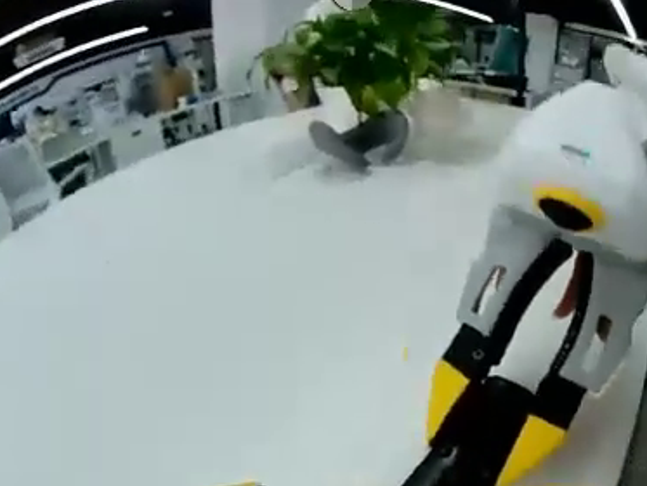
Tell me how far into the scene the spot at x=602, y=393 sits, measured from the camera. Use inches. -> 7.0 in
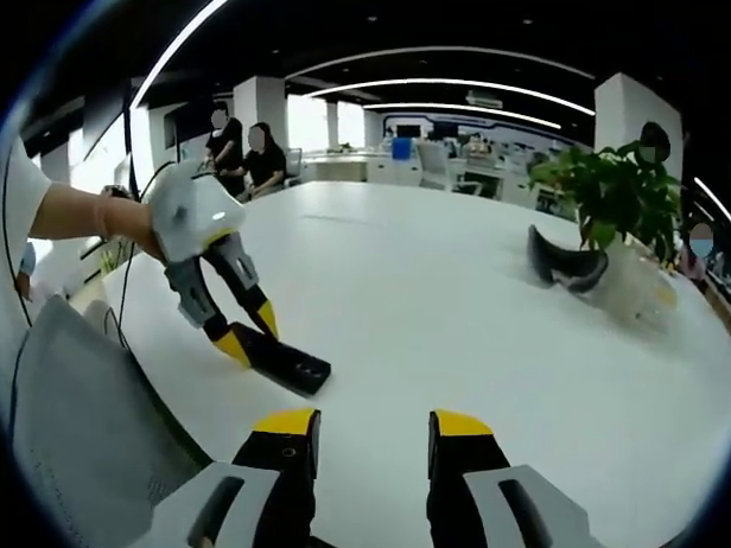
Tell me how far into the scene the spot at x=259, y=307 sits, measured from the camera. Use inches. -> 9.6 in
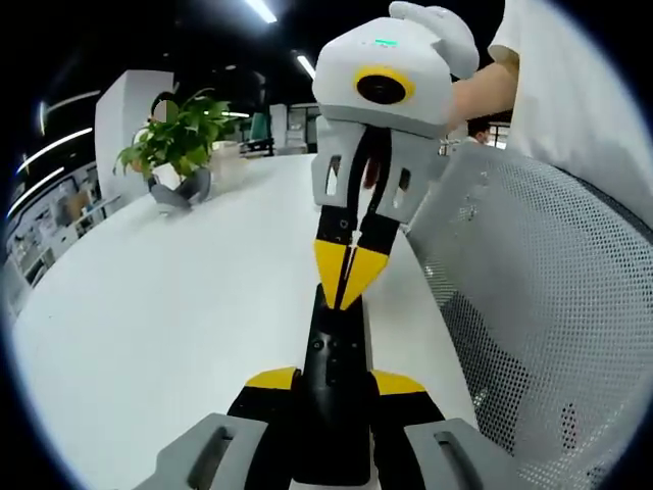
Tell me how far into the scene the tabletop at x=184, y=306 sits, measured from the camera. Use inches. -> 6.6 in
